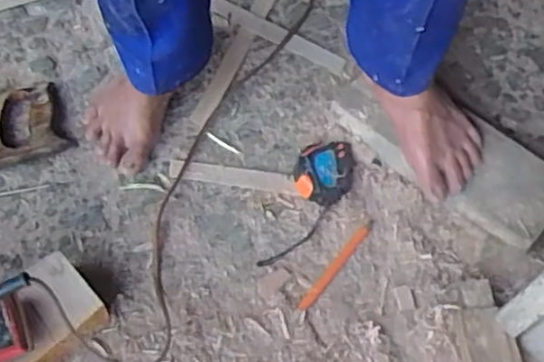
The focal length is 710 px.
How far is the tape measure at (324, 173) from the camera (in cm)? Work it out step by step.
Edge pixels: (325, 143), (325, 206)
Actual size ≈ 8.6 cm
Apparent size = 206 − 143 = 63 px
Depth = focal length × actual size ÷ apparent size = 710 × 8.6 ÷ 63 = 96.9 cm
